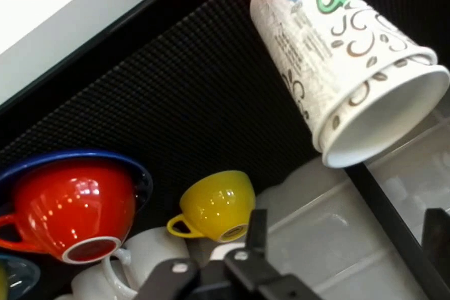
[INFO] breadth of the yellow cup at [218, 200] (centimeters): 9.1
